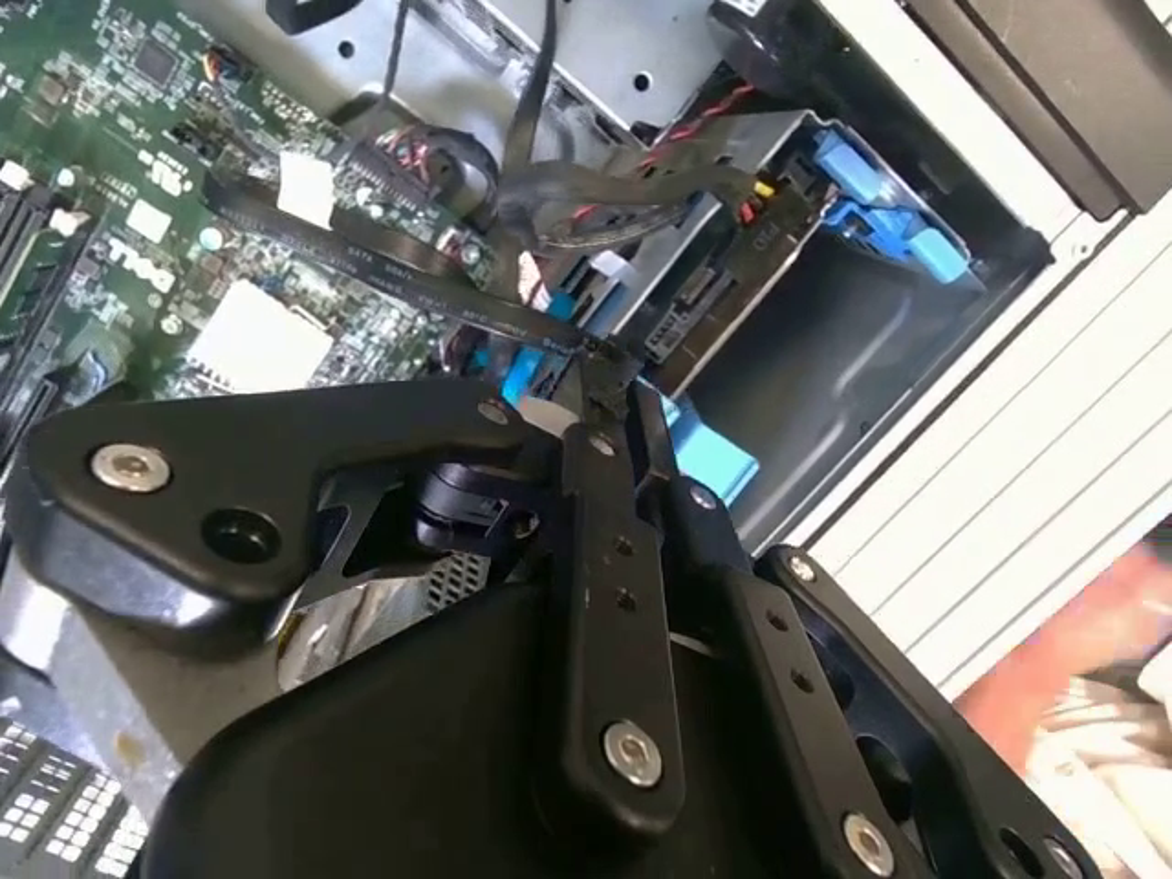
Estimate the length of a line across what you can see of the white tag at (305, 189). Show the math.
Physical size: about 2.1 cm
Edge pixels: (280, 188), (335, 192)
Size in the image = sqrt((335 - 280)^2 + (192 - 188)^2) = 55 px
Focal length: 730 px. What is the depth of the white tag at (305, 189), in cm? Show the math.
Distance from the camera = focal length * physical size / size in the image = 730 * 2.1 / 55 = 27.9 cm
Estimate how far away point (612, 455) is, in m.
0.116
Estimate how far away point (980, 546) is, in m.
0.414
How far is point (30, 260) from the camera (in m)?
0.265
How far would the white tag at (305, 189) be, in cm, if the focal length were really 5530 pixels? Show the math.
Distance from the camera = focal length * physical size / size in the image = 5530 * 2.1 / 55 = 211.1 cm
